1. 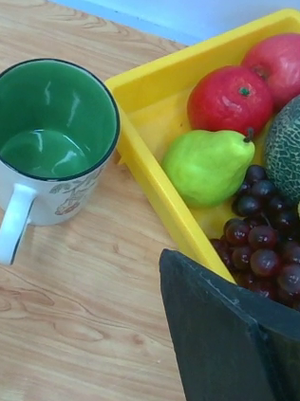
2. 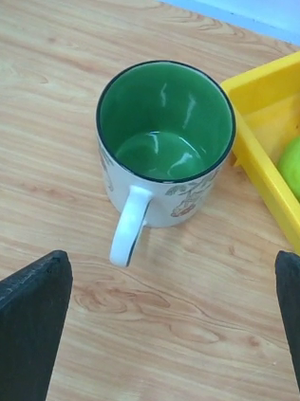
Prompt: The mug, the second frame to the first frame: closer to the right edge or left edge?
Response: Left edge

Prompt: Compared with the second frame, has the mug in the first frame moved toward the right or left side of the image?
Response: Left

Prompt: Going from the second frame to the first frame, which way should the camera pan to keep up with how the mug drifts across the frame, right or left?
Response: Left

